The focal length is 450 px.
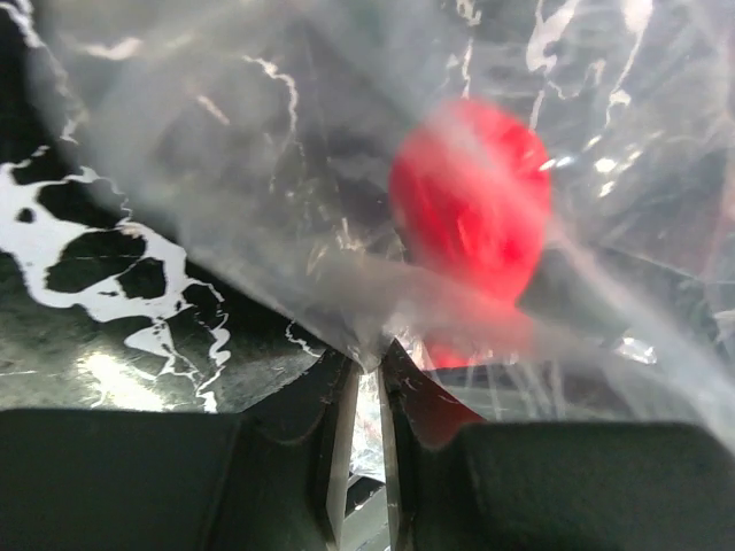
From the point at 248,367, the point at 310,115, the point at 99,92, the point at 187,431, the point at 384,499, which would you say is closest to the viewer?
the point at 187,431

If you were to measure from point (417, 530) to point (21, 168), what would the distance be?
8.0cm

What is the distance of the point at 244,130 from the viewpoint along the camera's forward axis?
3.37 inches

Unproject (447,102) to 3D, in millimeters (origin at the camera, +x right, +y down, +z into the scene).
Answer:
(20, -46, 115)

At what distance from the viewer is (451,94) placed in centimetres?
11.5

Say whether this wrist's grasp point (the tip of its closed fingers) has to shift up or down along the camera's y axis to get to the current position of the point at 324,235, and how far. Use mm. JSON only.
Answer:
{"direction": "up", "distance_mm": 30}

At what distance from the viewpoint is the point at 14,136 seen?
6.4cm

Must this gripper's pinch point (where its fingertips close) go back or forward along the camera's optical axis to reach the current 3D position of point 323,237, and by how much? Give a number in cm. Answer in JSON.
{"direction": "back", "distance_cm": 3.5}

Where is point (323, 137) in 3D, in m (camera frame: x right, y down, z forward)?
(-0.010, -0.031, 0.098)

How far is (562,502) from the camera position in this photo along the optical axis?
30 mm

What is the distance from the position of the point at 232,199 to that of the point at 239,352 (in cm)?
4.7

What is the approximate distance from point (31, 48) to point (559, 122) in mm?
149

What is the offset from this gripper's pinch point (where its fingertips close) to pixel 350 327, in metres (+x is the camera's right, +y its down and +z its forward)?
(-0.004, -0.005, -0.011)

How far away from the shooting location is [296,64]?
0.279 feet

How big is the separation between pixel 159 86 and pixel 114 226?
0.03m

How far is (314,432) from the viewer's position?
0.210ft

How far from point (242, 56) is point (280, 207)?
0.107 feet

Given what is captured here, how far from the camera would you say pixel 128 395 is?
10.5 cm

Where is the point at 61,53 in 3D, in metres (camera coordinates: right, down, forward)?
(-0.043, -0.032, 0.062)

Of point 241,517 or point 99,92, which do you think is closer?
point 241,517

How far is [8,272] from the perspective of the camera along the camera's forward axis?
0.243ft

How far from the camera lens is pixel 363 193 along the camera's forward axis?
0.11 meters

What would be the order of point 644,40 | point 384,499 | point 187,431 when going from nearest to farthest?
point 187,431 → point 644,40 → point 384,499

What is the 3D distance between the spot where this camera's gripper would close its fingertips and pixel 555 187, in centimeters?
10.0

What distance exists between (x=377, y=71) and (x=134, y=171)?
0.05 meters

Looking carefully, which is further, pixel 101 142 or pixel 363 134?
pixel 363 134
